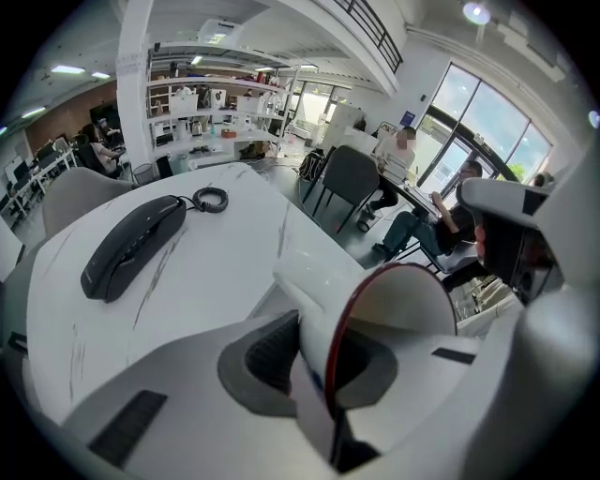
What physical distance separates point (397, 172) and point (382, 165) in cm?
14.0

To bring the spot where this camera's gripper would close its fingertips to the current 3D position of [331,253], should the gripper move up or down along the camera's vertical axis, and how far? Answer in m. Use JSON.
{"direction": "up", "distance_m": 0.029}

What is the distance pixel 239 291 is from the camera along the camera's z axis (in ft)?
0.573

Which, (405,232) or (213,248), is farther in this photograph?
(405,232)

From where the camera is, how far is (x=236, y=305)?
162 mm

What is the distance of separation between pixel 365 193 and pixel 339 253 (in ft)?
3.247

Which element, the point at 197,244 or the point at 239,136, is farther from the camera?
the point at 239,136

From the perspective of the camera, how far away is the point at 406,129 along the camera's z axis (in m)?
1.168

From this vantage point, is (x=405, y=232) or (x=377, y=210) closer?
(x=405, y=232)

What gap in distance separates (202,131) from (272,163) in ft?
4.139

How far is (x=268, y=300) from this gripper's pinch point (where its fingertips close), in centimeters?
6.5

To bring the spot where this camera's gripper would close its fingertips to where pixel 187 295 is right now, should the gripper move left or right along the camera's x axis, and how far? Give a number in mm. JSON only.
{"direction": "left", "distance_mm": 154}

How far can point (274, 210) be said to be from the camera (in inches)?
11.53

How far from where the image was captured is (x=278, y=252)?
0.232 m

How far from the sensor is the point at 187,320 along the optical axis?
0.429 ft

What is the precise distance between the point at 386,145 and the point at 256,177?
1936 mm

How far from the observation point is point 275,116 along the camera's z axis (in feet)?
5.705

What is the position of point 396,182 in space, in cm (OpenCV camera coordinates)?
(77.0, -47.1, 96.1)

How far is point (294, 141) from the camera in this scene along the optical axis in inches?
173.68

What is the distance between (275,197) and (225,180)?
0.138m

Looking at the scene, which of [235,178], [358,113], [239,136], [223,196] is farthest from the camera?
[358,113]

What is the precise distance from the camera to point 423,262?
63.54 inches

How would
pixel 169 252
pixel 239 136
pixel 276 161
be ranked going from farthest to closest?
pixel 276 161 > pixel 239 136 > pixel 169 252

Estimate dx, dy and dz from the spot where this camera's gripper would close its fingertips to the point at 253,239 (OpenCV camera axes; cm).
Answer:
(-8.7, -5.6, 12.3)

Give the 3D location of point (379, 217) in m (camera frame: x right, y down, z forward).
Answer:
(1.210, -0.351, 1.985)

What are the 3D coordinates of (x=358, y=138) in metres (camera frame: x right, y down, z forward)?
(0.535, -0.942, 1.074)

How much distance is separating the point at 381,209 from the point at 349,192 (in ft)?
4.835
